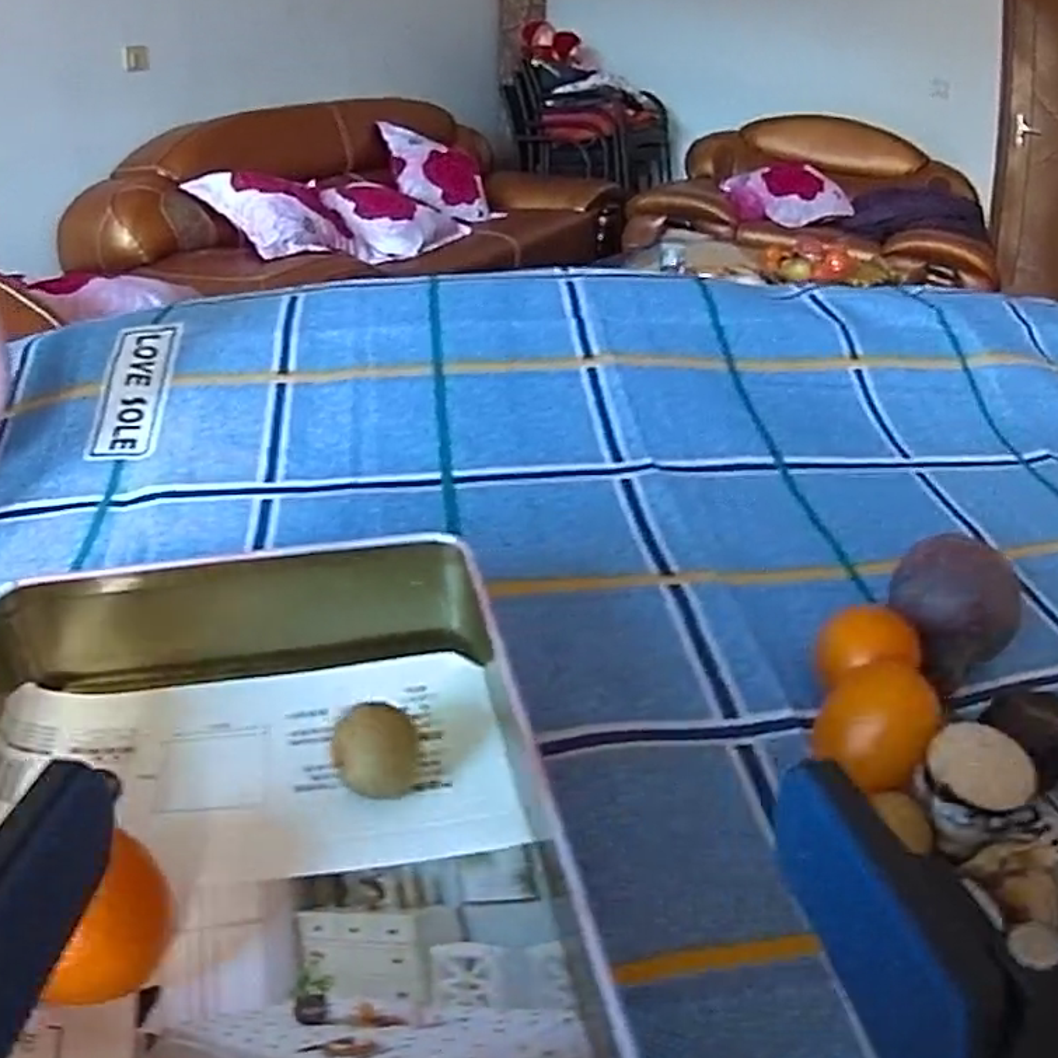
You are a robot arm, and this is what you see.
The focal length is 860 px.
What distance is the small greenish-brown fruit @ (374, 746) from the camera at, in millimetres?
about 219 millimetres
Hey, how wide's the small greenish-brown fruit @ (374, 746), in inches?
about 0.9 inches
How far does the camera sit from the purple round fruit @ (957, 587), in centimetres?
about 24.0 centimetres
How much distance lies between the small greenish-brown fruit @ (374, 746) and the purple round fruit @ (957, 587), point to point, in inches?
about 7.4 inches
